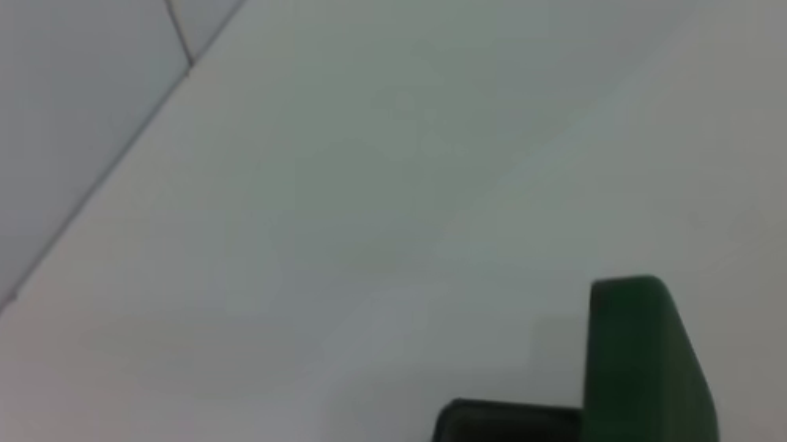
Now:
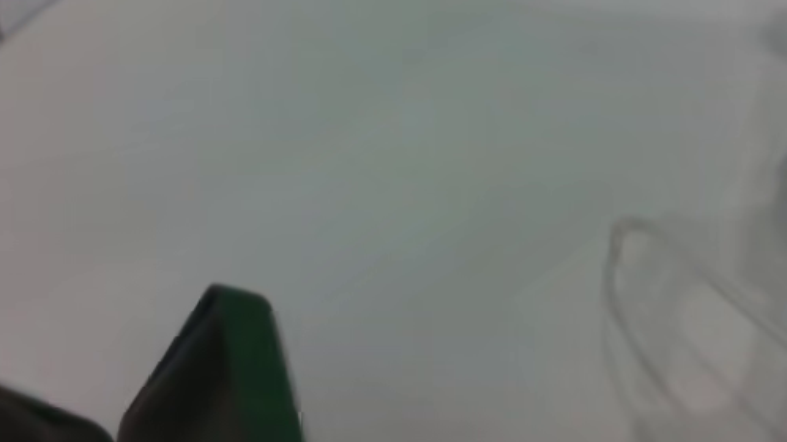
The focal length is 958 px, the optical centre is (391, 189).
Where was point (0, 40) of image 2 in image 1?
[191, 65]
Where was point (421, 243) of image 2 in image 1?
[680, 288]
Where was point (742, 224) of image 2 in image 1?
out of view
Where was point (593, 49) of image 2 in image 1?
out of view
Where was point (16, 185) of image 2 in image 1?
[236, 237]
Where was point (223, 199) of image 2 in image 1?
[449, 242]
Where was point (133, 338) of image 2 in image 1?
[385, 419]
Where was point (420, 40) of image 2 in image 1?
[632, 23]
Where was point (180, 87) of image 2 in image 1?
[381, 106]
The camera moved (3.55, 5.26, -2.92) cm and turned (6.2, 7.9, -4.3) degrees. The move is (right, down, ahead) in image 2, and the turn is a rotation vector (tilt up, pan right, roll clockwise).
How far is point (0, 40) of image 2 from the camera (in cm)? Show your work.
In image 1: (191, 65)
Lens distortion: small
Without the rotation = (191, 65) rotated by (-6.2, -7.9, 4.3) degrees = (57, 147)
Shift in y = 147 - 40 = 107 px
Pixels from centre = 147 - 189 = -42 px
Depth = (focal length · move down - pixels from centre · move ahead) / shift = (958 · 5.26 - (-42) · (-2.92)) / 107 = (5039.08 - 122.64) / 107 = 4916.44 / 107 = 45.9 cm
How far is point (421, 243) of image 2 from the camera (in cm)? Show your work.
In image 1: (680, 288)
Lens distortion: small
Without the rotation = (680, 288) rotated by (-6.2, -7.9, 4.3) degrees = (533, 406)
Shift in y = 406 - 243 = 163 px
Pixels from centre = 406 - 189 = 217 px
Depth = (focal length · move down - pixels from centre · move ahead) / shift = (958 · 5.26 - 217 · (-2.92)) / 163 = (5039.08 - (-633.64)) / 163 = 5672.72 / 163 = 34.8 cm
